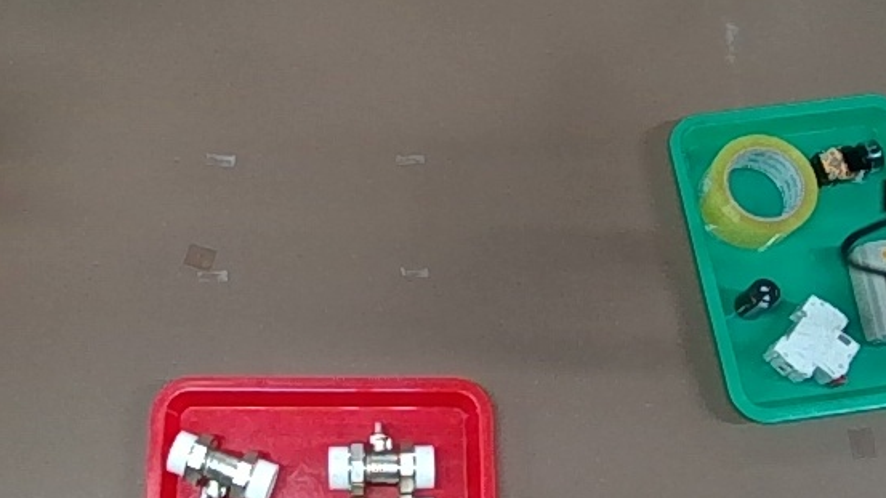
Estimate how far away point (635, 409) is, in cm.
106.0
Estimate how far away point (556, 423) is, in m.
1.054
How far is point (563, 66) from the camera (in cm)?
118.4
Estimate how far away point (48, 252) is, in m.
1.113
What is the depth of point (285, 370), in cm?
106.5
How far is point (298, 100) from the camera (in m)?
1.171
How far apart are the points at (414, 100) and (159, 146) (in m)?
0.288
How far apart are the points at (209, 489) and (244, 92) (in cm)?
44.2
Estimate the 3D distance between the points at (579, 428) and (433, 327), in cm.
17.8
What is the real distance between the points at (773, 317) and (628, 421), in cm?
18.9
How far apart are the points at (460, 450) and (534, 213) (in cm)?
26.8
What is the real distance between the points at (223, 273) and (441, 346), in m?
0.242
